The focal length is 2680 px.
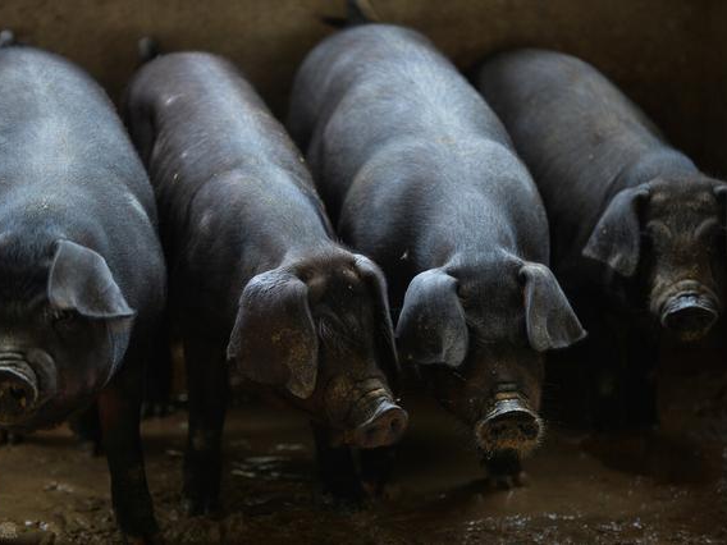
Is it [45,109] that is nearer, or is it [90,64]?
[45,109]

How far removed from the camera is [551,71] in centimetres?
1332

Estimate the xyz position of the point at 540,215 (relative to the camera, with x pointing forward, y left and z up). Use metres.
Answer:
(11.12, -0.74, 0.24)

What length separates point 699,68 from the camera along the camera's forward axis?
13886 millimetres

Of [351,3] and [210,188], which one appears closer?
[210,188]

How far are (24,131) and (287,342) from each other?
6.21 feet

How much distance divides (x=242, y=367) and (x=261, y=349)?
4.3 inches

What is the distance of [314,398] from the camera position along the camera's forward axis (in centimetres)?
929

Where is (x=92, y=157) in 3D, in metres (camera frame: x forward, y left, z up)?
(10.27, 1.04, 0.44)

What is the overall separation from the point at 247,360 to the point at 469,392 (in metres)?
0.94

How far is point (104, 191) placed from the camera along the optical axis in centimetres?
993

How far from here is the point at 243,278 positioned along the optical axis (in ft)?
32.5

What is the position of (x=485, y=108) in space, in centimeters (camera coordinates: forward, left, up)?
(1228, -56, 75)

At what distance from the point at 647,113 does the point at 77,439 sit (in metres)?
3.90

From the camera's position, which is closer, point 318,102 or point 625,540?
point 625,540

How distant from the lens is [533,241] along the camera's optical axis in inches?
427

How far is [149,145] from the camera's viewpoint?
12.1 m

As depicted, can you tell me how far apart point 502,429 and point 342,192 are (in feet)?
8.07

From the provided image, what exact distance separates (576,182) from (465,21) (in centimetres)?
179

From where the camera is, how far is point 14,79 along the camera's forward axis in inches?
446

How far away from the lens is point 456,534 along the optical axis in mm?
10540
